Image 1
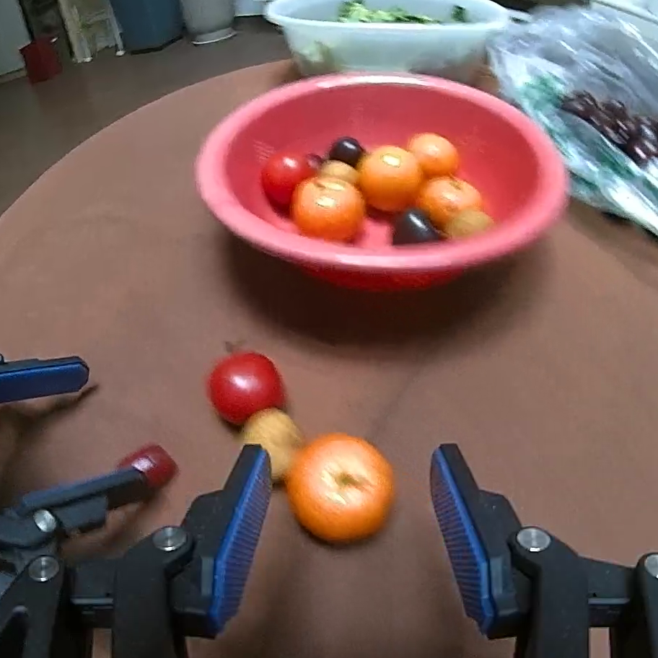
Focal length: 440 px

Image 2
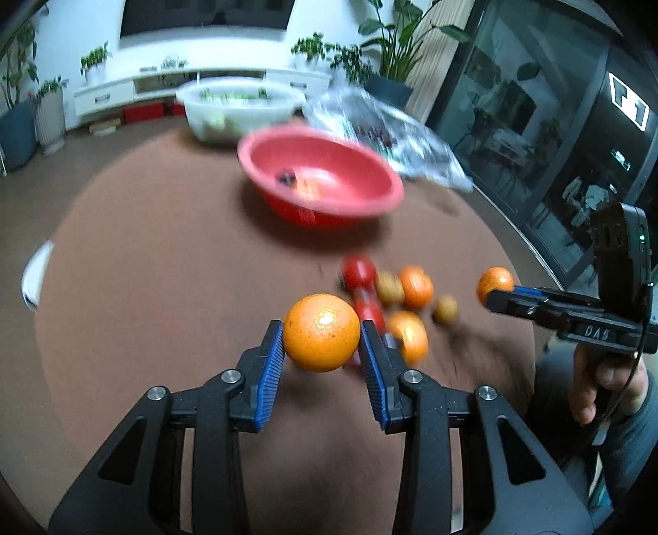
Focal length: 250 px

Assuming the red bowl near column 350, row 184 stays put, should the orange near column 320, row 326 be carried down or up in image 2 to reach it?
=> Up.
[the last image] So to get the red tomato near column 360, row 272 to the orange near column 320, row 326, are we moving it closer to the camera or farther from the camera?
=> Closer.
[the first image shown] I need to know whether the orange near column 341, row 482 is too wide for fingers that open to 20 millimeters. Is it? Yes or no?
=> Yes.
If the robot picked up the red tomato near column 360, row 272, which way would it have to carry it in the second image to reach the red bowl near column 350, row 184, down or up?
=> Up.
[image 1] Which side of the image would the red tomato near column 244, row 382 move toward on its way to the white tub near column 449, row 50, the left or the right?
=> Right.
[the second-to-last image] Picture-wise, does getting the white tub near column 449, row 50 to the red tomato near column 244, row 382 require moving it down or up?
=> Down.
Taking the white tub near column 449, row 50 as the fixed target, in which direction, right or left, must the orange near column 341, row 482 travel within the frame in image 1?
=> Right.
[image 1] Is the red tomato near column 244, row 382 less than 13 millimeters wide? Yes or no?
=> No.
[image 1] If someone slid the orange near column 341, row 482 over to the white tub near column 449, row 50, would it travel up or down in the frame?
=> Up.
